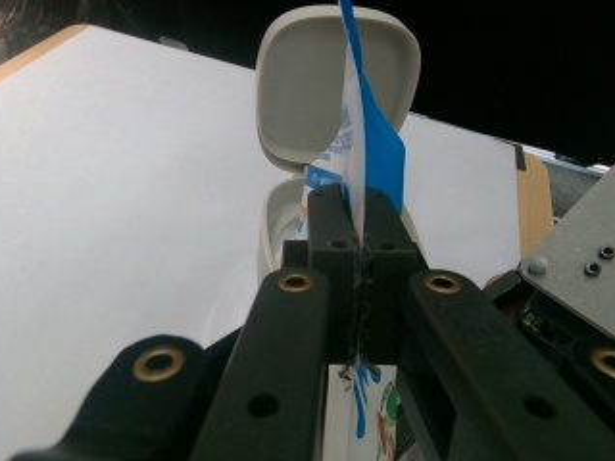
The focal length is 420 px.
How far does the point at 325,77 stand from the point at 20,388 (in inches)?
9.06

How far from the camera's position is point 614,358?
0.204ft

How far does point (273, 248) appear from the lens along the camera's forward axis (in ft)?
0.69

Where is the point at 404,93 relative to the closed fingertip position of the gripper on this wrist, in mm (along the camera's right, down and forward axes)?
(35, -69, 90)

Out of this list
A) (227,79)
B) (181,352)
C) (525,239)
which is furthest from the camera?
(227,79)

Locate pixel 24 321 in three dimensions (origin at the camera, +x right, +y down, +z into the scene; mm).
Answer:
(-171, 55, 253)

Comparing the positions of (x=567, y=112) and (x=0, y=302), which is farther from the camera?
(x=567, y=112)

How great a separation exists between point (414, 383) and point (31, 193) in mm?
337

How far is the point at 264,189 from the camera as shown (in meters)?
0.35

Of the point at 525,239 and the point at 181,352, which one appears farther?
the point at 525,239

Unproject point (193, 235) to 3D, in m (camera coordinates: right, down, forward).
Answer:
(-0.085, 0.003, 0.312)

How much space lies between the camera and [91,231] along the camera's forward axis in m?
0.30

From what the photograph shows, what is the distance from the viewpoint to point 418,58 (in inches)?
7.32

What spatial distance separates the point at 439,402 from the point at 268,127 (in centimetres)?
15.9

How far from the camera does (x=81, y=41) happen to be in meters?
0.48

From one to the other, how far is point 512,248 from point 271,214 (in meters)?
0.24

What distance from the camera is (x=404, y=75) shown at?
195mm

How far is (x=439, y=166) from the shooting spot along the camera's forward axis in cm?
40.7

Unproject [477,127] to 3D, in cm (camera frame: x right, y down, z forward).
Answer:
(60.6, -36.7, 146.7)

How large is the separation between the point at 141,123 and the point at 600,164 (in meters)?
1.64

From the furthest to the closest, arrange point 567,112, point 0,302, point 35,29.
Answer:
point 35,29 > point 567,112 > point 0,302

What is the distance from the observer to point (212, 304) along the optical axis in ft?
0.91

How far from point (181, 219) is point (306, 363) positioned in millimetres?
280

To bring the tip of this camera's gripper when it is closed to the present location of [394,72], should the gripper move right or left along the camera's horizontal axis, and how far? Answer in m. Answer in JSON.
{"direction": "right", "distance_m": 0.029}

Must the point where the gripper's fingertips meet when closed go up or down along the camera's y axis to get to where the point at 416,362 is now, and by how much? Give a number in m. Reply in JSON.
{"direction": "down", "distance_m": 0.023}

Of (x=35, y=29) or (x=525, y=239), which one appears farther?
(x=35, y=29)

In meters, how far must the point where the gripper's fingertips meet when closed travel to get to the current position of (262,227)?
0.09
